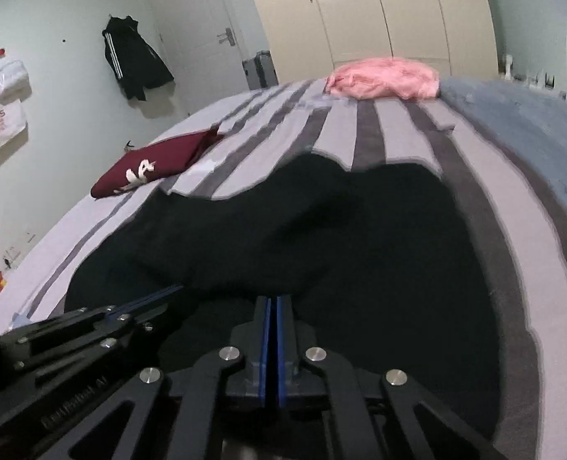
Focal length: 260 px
estimated depth of point column 469, row 390 (m): 0.08
depth of point column 224, row 45 (m): 1.88
point column 335, row 46 depth from viewpoint (m): 1.30
point column 322, row 48 depth (m): 1.34
depth at point column 277, row 72 (m): 1.51
farther object (point column 384, row 57 | point column 352, row 92): point column 384, row 57
measured distance point column 322, row 48 to point column 224, row 45 (m): 1.10
